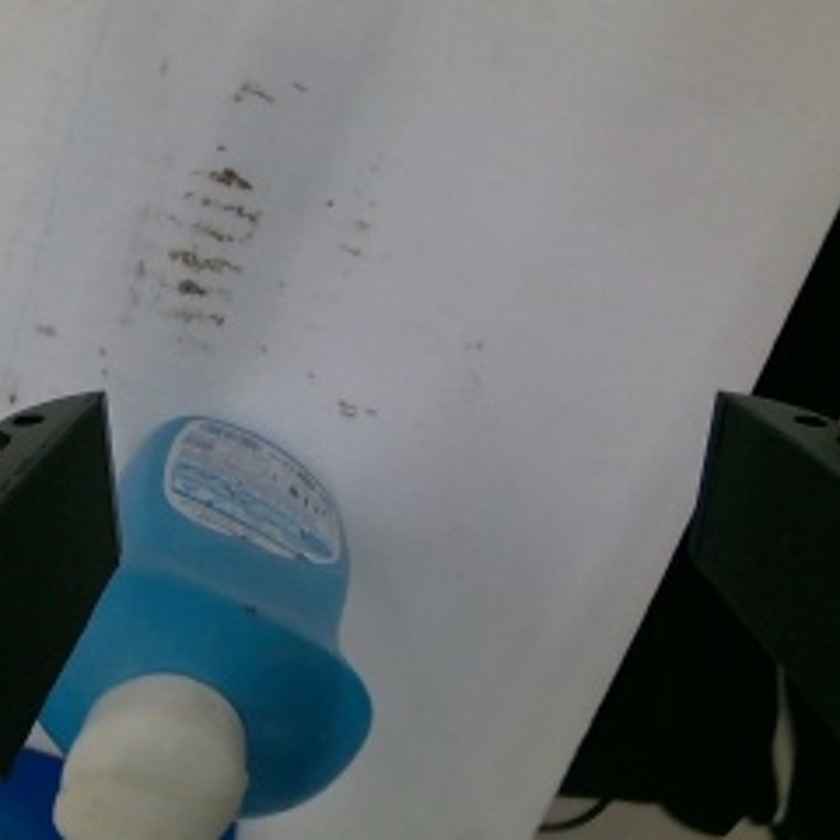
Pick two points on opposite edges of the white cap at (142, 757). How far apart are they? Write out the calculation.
Physical span ≈ 3.2 cm
Opposite edges: (68, 757), (243, 757)
Span in pixels = 243 − 68 = 175 px
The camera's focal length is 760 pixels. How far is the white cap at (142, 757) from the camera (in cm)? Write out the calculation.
Depth = focal length × physical span / span in pixels = 760 × 3.2 / 175 = 13.9 cm
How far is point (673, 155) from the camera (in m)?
0.306
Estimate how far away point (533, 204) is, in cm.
30.7
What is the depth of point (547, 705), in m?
0.358
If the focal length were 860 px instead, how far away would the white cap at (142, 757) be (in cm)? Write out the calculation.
Depth = focal length × physical span / span in pixels = 860 × 3.2 / 175 = 15.7 cm
